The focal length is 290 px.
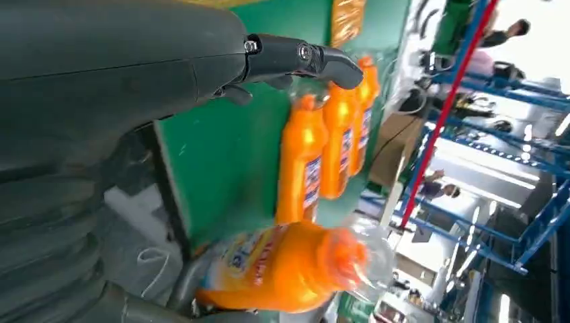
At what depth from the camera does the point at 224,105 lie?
343 mm

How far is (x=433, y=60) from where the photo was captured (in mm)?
875

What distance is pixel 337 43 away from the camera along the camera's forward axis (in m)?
0.48

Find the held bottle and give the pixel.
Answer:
[289, 270]

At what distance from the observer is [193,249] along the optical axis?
40.0cm

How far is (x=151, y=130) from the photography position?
0.932 ft
